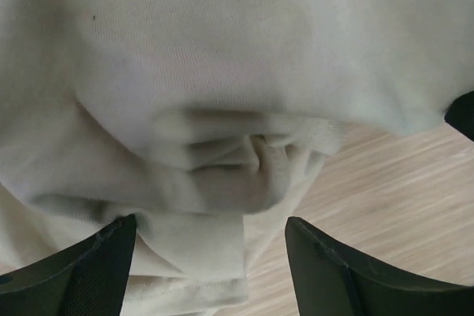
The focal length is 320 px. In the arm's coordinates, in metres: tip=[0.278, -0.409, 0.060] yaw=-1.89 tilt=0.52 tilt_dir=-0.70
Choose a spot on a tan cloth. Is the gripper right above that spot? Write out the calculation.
Tan cloth: pixel (185, 108)
Spot straight below the gripper: (212, 221)
Error right in the image ≈ -0.013 m
Error up in the image ≈ 0.057 m
Image right, in the arm's axes = (cos(yaw), sin(yaw)) = (cos(-1.89), sin(-1.89)) = (-0.314, -0.949)
Image up, in the arm's axes = (-sin(yaw), cos(yaw)) = (0.949, -0.314)
Move = error right * image right + error up * image up = -0.013 * (-0.314, -0.949) + 0.057 * (0.949, -0.314) = (0.058, -0.006) m
Goal = tip + move = (0.278, -0.409) + (0.058, -0.006) = (0.336, -0.415) m
Distance to move = sqrt(0.058^2 + (-0.006)^2) = 0.058 m
Lined up (within 0.02 m)? 0.058 >= 0.02, so no
